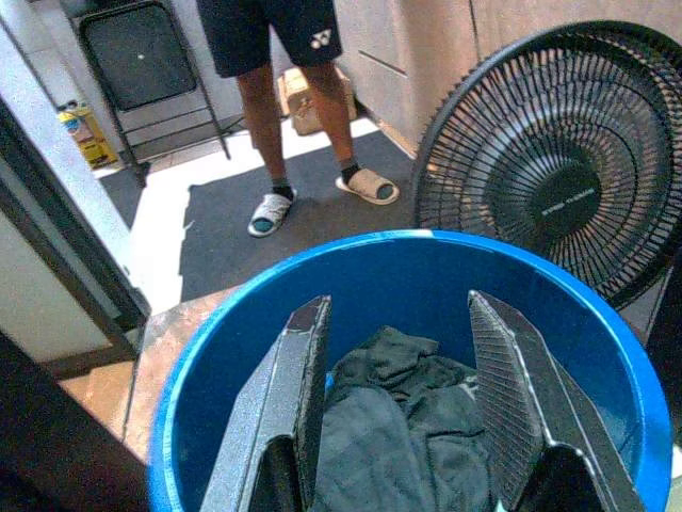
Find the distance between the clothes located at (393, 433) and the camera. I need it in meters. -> approximately 0.356 m
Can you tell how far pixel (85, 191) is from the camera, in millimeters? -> approximately 1075 mm
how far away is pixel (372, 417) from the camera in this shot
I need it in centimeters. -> approximately 36.7 cm
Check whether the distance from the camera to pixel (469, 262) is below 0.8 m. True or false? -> true
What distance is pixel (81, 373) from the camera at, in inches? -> approximately 42.6 in
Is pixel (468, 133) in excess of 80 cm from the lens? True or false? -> false
